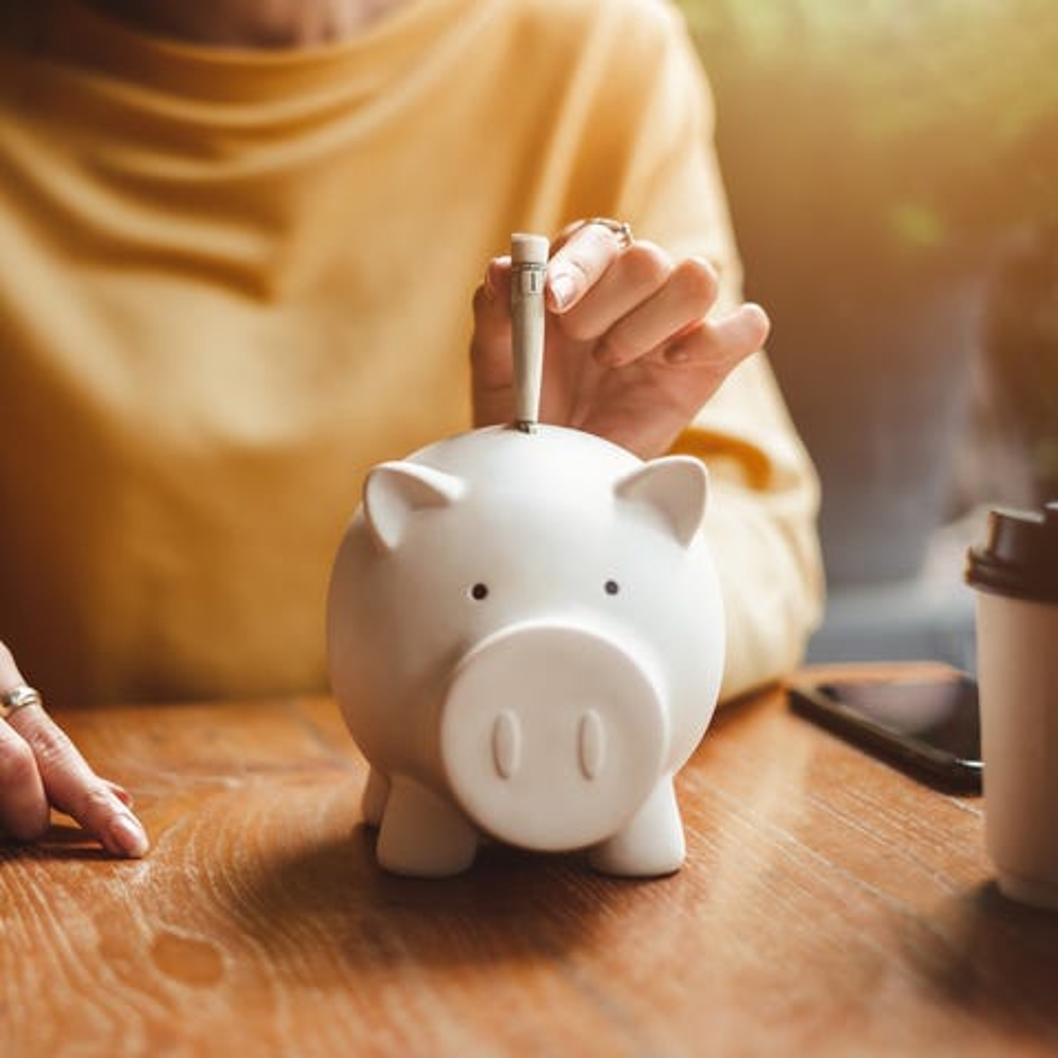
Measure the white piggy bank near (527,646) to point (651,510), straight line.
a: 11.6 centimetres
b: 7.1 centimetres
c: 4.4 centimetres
b: 7.1 centimetres
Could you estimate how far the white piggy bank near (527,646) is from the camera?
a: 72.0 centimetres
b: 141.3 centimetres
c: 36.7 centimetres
a: 72.0 centimetres
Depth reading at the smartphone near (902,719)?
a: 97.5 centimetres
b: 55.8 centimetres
a: 97.5 centimetres
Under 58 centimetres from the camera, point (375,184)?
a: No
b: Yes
a: No
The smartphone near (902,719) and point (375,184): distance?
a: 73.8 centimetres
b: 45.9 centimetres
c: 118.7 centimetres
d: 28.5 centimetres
b: 45.9 centimetres
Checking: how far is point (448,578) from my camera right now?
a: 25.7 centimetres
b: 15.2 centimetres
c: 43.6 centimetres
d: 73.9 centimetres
d: 73.9 centimetres
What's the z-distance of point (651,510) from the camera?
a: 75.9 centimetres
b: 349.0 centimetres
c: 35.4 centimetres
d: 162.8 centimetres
a: 75.9 centimetres
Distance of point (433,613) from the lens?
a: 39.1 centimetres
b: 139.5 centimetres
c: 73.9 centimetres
c: 73.9 centimetres
